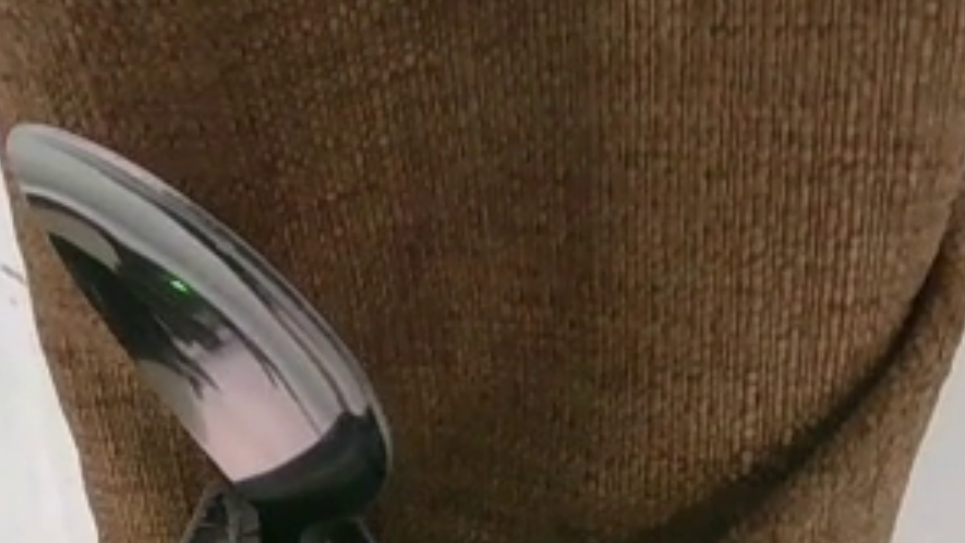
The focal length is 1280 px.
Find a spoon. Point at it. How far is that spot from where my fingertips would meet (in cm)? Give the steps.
Where the fingertips would meet: pixel (289, 517), depth ≈ 14.9 cm
Spoon: pixel (191, 348), depth ≈ 12.7 cm
Ahead = object depth − fingertip depth = 12.7 − 14.9 = -2.2 cm
Right of the fingertips ≈ -0.9 cm
Down from the fingertips ≈ -1.9 cm
Distance = √(ahead² + right² + down²) = √((-2.2)² + (-0.9)² + (-1.9)²) = 3.0 cm
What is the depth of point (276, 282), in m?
0.124
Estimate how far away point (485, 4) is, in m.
0.114
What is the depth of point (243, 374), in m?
0.127
